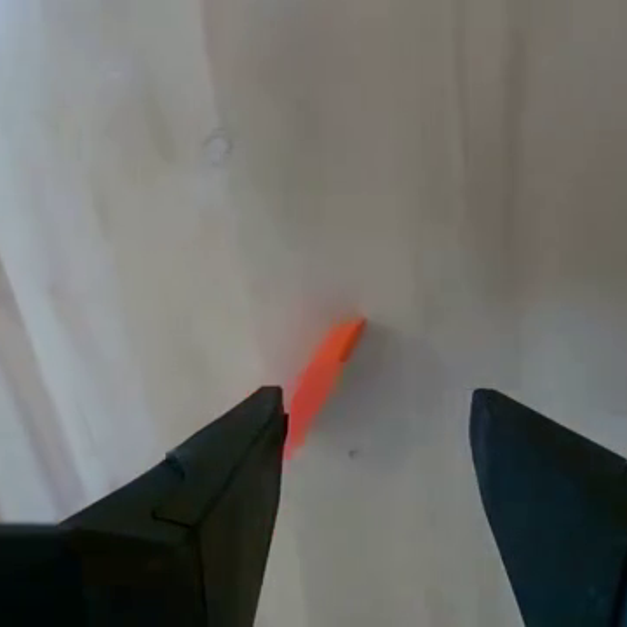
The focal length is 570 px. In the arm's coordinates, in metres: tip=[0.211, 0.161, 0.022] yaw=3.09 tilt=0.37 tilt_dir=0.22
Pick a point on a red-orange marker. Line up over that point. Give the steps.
Red-orange marker: pixel (319, 377)
Where the gripper would land: (428, 336)
Offset right in the image ≈ -0.027 m
Offset up in the image ≈ -0.015 m
Image right, in the arm's axes = (cos(yaw), sin(yaw)) = (cos(3.09), sin(3.09)) = (-0.999, 0.052)
Image up, in the arm's axes = (-sin(yaw), cos(yaw)) = (-0.052, -0.999)
Move = offset right · image right + offset up · image up = -0.027 · (-0.999, 0.052) + (-0.015) · (-0.052, -0.999) = (0.028, 0.014) m
Target = tip + move = (0.211, 0.161) + (0.028, 0.014) = (0.239, 0.175) m
Distance to move = √(0.028² + 0.014²) = 0.031 m
Lined up to begin with (within 0.02 m)? 0.031 ≥ 0.02, so no
